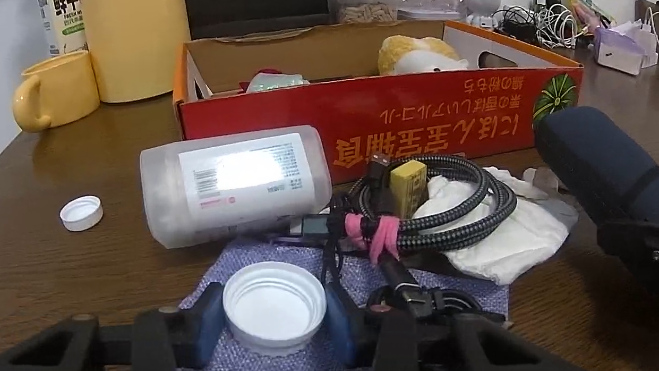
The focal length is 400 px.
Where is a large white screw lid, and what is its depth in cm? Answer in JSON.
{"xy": [273, 304], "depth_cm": 13.6}
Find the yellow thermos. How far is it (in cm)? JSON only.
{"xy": [130, 0], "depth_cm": 40.7}
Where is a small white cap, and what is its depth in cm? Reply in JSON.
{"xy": [82, 213], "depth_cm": 24.3}
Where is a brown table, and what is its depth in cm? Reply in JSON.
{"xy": [13, 255], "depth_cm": 22.3}
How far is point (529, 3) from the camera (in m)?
0.718
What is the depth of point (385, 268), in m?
0.159
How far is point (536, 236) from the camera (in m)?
0.163
